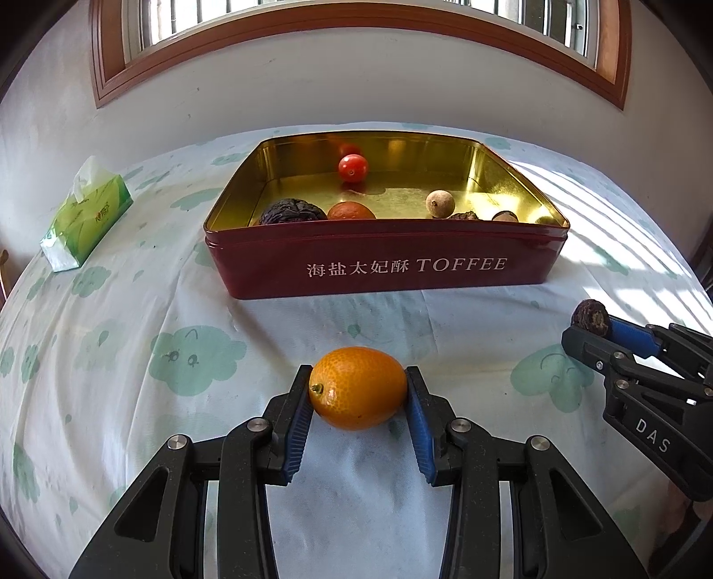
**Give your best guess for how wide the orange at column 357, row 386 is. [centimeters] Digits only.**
3.7

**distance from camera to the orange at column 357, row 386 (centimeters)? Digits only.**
9.2

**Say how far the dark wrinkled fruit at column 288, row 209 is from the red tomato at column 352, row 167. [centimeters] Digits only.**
14.4

